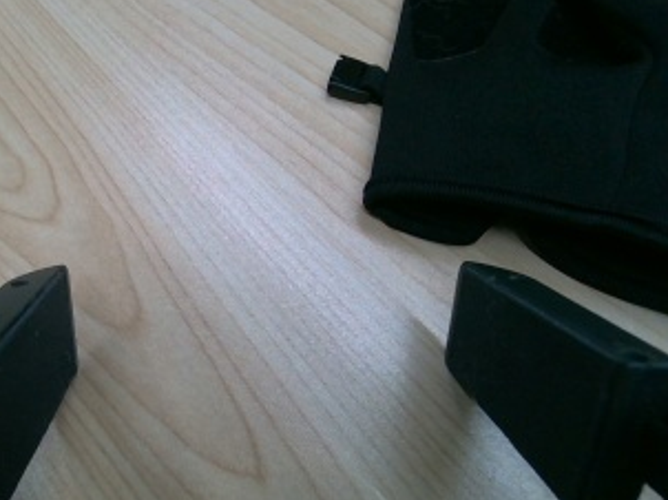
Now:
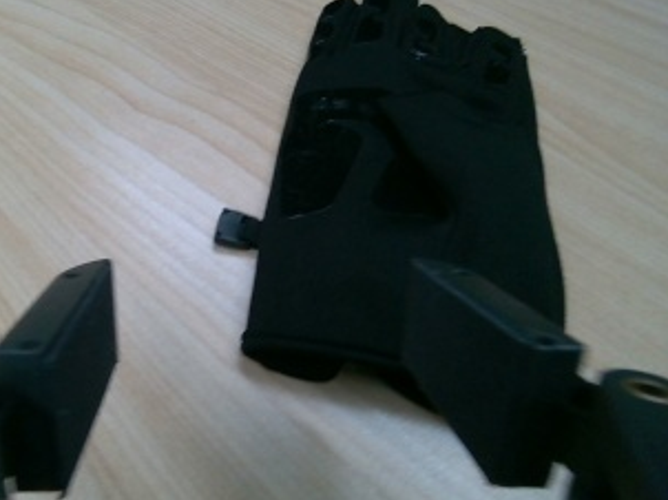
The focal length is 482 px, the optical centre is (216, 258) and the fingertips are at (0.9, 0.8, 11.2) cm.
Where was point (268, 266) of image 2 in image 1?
[398, 112]
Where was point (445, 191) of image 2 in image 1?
[637, 31]
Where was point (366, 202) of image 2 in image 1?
[528, 42]
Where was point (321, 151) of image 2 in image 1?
out of view
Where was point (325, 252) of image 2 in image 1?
[475, 95]
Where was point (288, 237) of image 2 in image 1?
[424, 82]
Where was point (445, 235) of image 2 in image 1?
[638, 79]
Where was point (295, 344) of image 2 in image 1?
[440, 188]
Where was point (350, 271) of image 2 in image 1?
[509, 114]
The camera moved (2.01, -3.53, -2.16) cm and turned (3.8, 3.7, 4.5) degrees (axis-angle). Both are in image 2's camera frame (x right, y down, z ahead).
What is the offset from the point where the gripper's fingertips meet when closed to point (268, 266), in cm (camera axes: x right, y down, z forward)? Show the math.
Match in image 1: (398, 112)
Lens distortion: small
With the camera's turn undone = (398, 112) rotated by (-3.8, -3.7, -4.5) degrees = (350, 137)
Disparity in y = 137 - 266 = -129 px
Pixels from centre = 137 - 258 = -121 px
Depth = (focal length * move down - pixels from centre * move ahead) / disparity = (482 * (-3.53) - (-121) * (-2.16)) / (-129) = (-1701.46 - 261.36) / (-129) = -1962.82 / (-129) = 15.2 cm
Right of the camera = (x - centre x) * depth / focal length = (268 - 216) * 15.2 / 482 = 1.6 cm
Down from the camera = (y - centre y) * depth / focal length = (266 - 258) * 15.2 / 482 = 0.3 cm
Offset = (right, down, depth) - fingertips = (1.6, 0.3, 15.2) - (0.9, 0.8, 11.2) = (0.7, -0.5, 4.0) cm
Is that point where the fingertips would close? no
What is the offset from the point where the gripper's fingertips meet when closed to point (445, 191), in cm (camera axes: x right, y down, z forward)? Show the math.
Match in image 1: (637, 31)
Lens distortion: small
With the camera's turn undone = (637, 31) rotated by (-3.8, -3.7, -4.5) degrees = (558, 51)
Disparity in y = 51 - 191 = -140 px
Pixels from centre = 51 - 258 = -207 px
Depth = (focal length * move down - pixels from centre * move ahead) / disparity = (482 * (-3.53) - (-207) * (-2.16)) / (-140) = (-1701.46 - 447.12) / (-140) = -2148.58 / (-140) = 15.3 cm
Right of the camera = (x - centre x) * depth / focal length = (445 - 216) * 15.3 / 482 = 7.3 cm
Down from the camera = (y - centre y) * depth / focal length = (191 - 258) * 15.3 / 482 = -2.1 cm
Offset = (right, down, depth) - fingertips = (7.3, -2.1, 15.3) - (0.9, 0.8, 11.2) = (6.4, -2.9, 4.1) cm
Is that point where the fingertips would close? no
